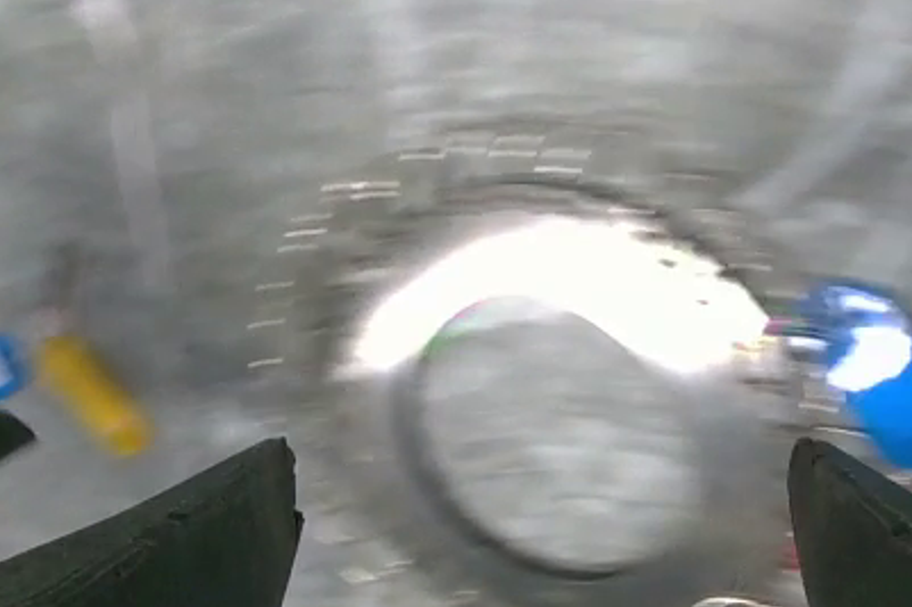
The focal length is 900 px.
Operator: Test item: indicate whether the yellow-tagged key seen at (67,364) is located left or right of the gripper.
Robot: My answer: left.
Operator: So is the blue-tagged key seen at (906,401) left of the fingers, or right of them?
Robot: I'm going with right.
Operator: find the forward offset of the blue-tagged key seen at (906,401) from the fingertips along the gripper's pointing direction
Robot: 3.8 cm or so.
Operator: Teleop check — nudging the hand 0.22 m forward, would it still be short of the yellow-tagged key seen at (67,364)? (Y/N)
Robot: N.
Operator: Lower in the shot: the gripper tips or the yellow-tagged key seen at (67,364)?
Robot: The gripper tips are lower in the shot.
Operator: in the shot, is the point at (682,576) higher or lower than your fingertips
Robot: The point at (682,576) is lower in the shot.
